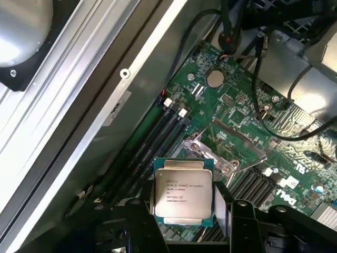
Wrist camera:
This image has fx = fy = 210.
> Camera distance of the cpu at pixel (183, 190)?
138 mm
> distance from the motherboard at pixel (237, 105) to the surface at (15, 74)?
294 mm
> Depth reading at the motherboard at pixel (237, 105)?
244 mm
